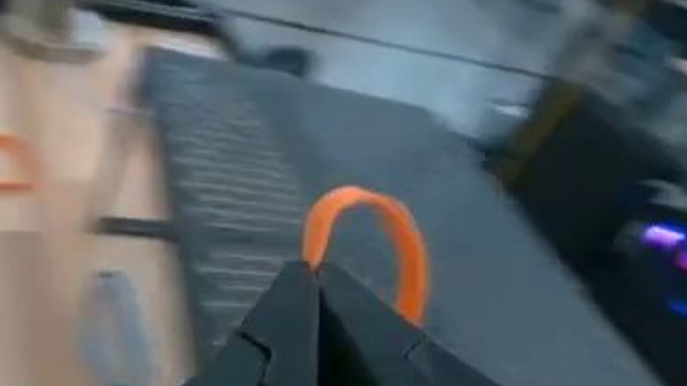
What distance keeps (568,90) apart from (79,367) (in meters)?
2.437

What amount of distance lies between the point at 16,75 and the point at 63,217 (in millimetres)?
171

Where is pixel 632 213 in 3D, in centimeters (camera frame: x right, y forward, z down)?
(104.8, 228.1, 7.4)

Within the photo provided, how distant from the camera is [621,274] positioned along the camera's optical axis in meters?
2.292

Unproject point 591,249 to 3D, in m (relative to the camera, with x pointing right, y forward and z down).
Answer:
(0.930, 2.347, 0.213)

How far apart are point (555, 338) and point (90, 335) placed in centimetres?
24.3

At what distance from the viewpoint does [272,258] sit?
23.0 cm

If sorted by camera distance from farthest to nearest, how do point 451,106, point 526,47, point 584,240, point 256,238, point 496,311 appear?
point 526,47
point 451,106
point 584,240
point 496,311
point 256,238

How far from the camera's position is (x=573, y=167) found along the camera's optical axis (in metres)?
2.323

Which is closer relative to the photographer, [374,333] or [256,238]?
[374,333]

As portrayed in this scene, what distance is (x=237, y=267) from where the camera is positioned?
21.7cm

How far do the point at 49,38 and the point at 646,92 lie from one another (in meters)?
2.846

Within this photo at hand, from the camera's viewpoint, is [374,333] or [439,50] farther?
[439,50]

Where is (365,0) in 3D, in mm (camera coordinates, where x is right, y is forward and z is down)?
(142, 4044, -1332)

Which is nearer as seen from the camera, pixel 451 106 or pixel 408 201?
pixel 408 201

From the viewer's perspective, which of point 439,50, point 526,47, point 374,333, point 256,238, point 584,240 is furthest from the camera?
point 526,47

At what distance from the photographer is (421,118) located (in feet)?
1.331

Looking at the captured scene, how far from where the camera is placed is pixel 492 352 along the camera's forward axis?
24.8 centimetres

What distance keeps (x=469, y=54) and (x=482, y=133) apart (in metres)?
1.265

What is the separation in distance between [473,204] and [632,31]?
288.9cm

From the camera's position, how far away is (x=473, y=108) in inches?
133.02

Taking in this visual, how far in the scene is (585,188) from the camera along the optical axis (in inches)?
90.21

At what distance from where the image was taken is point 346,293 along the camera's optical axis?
0.090 meters
